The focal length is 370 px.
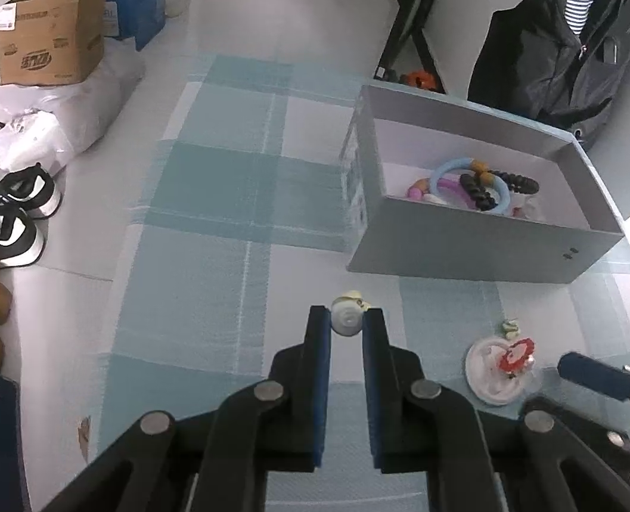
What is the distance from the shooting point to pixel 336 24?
1288 millimetres

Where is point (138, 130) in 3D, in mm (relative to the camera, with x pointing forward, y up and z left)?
(778, 294, 433)

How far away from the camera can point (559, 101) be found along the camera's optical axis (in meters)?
0.399

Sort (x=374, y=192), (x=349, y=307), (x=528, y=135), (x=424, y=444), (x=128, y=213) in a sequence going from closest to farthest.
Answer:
1. (x=424, y=444)
2. (x=349, y=307)
3. (x=374, y=192)
4. (x=528, y=135)
5. (x=128, y=213)

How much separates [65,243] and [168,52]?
2.378 feet

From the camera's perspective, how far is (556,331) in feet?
0.664

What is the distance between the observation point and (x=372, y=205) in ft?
0.549

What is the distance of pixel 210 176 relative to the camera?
215 mm

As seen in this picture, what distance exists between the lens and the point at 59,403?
0.456 meters

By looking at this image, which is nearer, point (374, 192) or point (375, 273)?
point (374, 192)

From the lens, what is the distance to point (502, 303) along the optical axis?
20.8 centimetres

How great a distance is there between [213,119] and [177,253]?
0.369 ft

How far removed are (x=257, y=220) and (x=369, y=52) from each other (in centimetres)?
124.0

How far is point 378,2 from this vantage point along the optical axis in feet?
5.095

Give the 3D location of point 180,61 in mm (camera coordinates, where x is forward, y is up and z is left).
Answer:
(957, 582, 425)

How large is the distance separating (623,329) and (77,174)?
3.057 ft

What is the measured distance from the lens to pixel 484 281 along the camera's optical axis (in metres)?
0.215

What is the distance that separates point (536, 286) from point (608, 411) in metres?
0.109

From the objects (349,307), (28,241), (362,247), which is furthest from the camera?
(28,241)

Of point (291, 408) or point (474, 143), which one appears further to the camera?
point (474, 143)

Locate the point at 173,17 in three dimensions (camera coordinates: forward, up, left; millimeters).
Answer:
(1109, 889, 561)

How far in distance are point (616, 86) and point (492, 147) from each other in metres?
0.342

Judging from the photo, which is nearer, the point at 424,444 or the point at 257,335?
the point at 424,444
